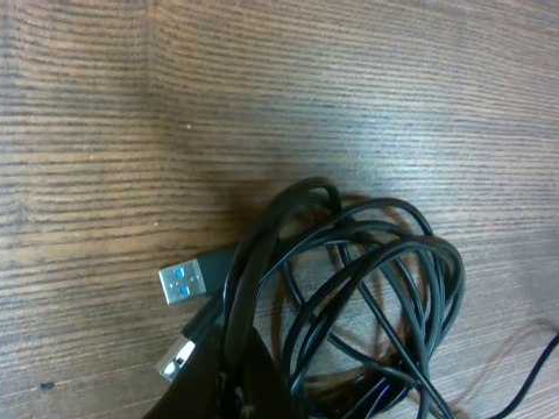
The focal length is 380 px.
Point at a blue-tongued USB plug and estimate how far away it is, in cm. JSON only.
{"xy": [192, 282], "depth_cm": 12.5}
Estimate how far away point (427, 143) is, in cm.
16.6
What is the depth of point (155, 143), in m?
0.12
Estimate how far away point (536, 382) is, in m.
0.25
